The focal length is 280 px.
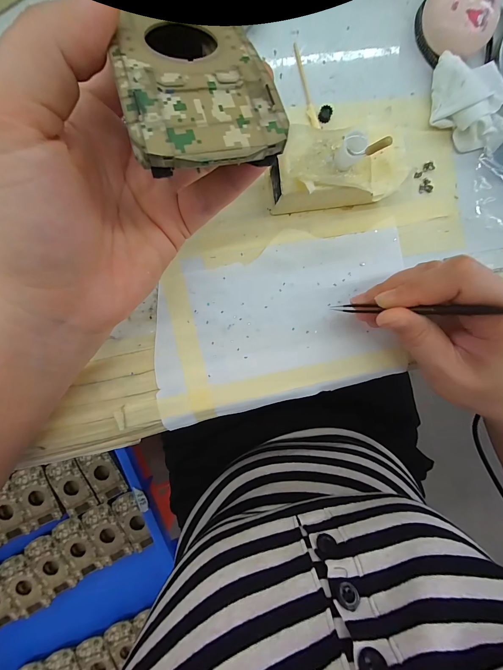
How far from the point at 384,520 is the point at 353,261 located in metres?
0.176

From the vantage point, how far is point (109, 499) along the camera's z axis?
465 mm

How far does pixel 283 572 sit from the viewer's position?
16.5cm

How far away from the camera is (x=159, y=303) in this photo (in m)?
0.191

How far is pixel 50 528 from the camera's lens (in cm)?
46.0

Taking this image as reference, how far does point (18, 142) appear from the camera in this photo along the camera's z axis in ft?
0.275

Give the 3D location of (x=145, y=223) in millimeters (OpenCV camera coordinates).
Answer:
(-51, -54, 136)

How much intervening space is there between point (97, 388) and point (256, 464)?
7.15 inches

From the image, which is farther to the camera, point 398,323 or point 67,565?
point 67,565

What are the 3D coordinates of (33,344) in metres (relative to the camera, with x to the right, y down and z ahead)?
(-0.093, 0.004, 0.119)

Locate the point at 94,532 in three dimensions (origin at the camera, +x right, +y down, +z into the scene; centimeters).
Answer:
(-26.1, 32.8, 46.6)

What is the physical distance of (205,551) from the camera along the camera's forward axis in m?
0.184

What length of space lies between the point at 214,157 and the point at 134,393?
15.4cm

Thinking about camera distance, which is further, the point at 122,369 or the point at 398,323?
the point at 122,369

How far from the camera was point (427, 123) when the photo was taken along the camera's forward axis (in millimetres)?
202

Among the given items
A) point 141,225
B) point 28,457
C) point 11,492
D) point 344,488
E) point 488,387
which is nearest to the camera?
point 141,225

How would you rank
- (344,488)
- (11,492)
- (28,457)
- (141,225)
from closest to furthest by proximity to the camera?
(141,225)
(28,457)
(344,488)
(11,492)

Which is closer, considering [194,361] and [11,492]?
[194,361]

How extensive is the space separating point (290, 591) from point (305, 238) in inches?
8.50

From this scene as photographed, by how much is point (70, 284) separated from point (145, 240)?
41 millimetres

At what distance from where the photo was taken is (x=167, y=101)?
0.278ft

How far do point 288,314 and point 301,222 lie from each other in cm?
6.6

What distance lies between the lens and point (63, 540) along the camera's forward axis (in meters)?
0.461
